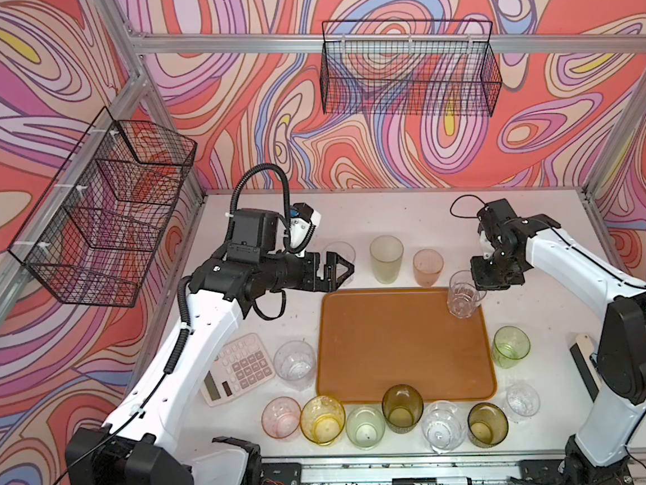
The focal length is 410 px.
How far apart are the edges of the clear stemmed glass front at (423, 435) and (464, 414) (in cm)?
10.3
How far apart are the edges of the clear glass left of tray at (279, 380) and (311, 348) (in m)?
0.097
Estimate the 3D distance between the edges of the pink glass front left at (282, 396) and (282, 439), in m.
0.094
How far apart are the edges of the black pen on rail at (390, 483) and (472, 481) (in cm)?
14.9
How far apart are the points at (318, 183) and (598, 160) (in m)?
0.827
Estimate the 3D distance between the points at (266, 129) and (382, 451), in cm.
82.9
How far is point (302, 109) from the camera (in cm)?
106.2
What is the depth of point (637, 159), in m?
1.057
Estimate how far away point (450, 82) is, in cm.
101.8
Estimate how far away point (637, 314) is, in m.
0.483
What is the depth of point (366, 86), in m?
1.020
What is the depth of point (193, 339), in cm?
47.2
